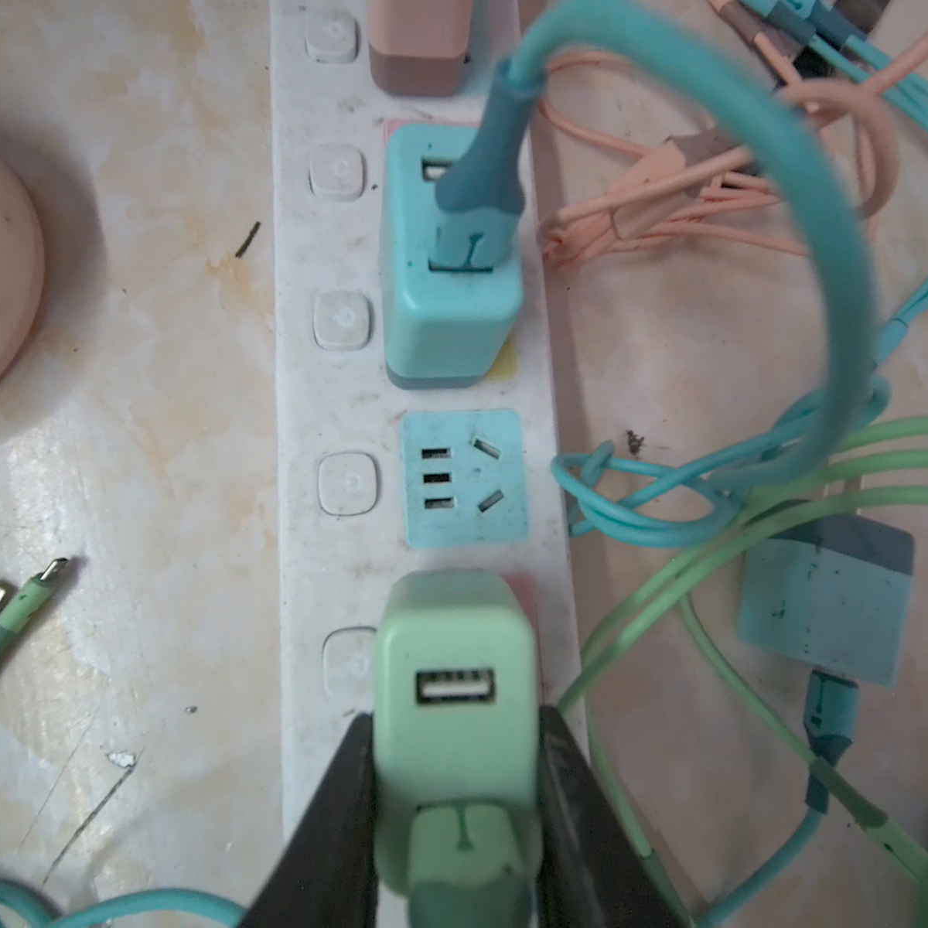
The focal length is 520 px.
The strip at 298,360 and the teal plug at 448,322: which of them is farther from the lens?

strip

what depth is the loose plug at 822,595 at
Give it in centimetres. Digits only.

15.4

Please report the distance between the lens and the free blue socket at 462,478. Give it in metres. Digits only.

0.141

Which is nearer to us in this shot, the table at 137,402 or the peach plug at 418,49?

peach plug

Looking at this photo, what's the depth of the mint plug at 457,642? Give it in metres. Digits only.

0.081

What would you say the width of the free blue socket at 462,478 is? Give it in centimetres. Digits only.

3.3

